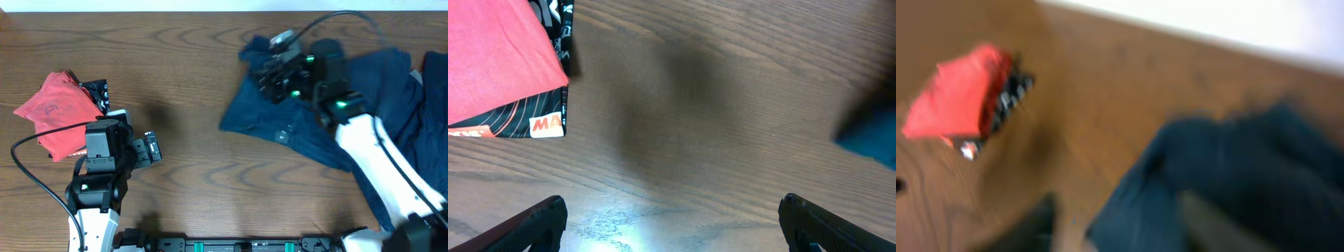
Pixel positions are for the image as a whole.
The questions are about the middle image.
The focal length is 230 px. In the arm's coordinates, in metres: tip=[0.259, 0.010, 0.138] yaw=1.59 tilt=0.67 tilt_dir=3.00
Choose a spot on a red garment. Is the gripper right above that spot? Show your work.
Red garment: at (496, 56)
Where the gripper would land: (654, 186)
Error right in the image ≈ -0.134 m
Error up in the image ≈ 0.106 m
Image right, in the arm's axes = (cos(yaw), sin(yaw)) = (cos(1.59), sin(1.59)) = (-0.019, 1.000)
Image up, in the arm's axes = (-sin(yaw), cos(yaw)) = (-1.000, -0.019)
Move = error right × image right + error up × image up = -0.134 × (-0.019, 1.000) + 0.106 × (-1.000, -0.019) = (-0.103, -0.136) m
Target = tip + move = (0.259, 0.010) + (-0.103, -0.136) = (0.156, -0.126) m
Distance to move = √((-0.103)² + (-0.136)²) = 0.171 m
Lined up (within 0.02 m)? 0.171 ≥ 0.02, so no
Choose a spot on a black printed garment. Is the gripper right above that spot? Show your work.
Black printed garment: at (533, 120)
Where the gripper would land: (654, 186)
Error right in the image ≈ -0.125 m
Error up in the image ≈ 0.066 m
Image right, in the arm's axes = (cos(yaw), sin(yaw)) = (cos(1.59), sin(1.59)) = (-0.019, 1.000)
Image up, in the arm's axes = (-sin(yaw), cos(yaw)) = (-1.000, -0.019)
Move = error right × image right + error up × image up = -0.125 × (-0.019, 1.000) + 0.066 × (-1.000, -0.019) = (-0.064, -0.126) m
Target = tip + move = (0.259, 0.010) + (-0.064, -0.126) = (0.195, -0.116) m
Distance to move = √((-0.064)² + (-0.126)²) = 0.141 m
Lined up (within 0.02 m)? 0.141 ≥ 0.02, so no
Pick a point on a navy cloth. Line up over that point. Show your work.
Navy cloth: at (868, 133)
Where the gripper would land: (654, 186)
Error right in the image ≈ 0.262 m
Error up in the image ≈ 0.064 m
Image right, in the arm's axes = (cos(yaw), sin(yaw)) = (cos(1.59), sin(1.59)) = (-0.019, 1.000)
Image up, in the arm's axes = (-sin(yaw), cos(yaw)) = (-1.000, -0.019)
Move = error right × image right + error up × image up = 0.262 × (-0.019, 1.000) + 0.064 × (-1.000, -0.019) = (-0.069, 0.261) m
Target = tip + move = (0.259, 0.010) + (-0.069, 0.261) = (0.190, 0.271) m
Distance to move = √((-0.069)² + 0.261²) = 0.270 m
Lined up before moving (within 0.02 m)? 0.270 ≥ 0.02, so no
